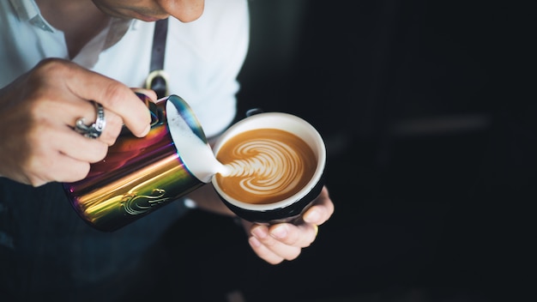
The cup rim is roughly 9.3 centimeters across.
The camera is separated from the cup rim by 55.5 centimeters.
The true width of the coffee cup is 9.5 centimeters.
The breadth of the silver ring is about 2.3 centimeters.
